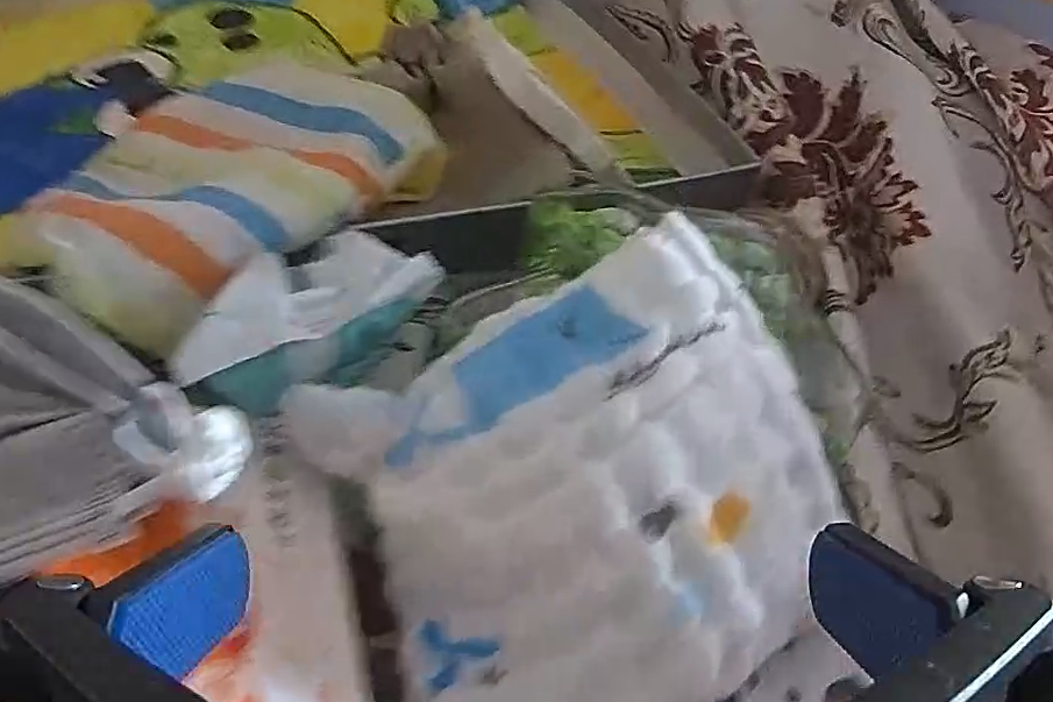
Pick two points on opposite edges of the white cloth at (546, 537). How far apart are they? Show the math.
Physical size ≈ 11.8 cm
Opposite edges: (395, 609), (808, 415)
Size in the image = sqrt((808 - 395)^2 + (609 - 415)^2) = 456 px
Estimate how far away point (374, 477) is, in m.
0.212
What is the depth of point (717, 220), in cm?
33.2
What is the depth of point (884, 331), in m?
0.375
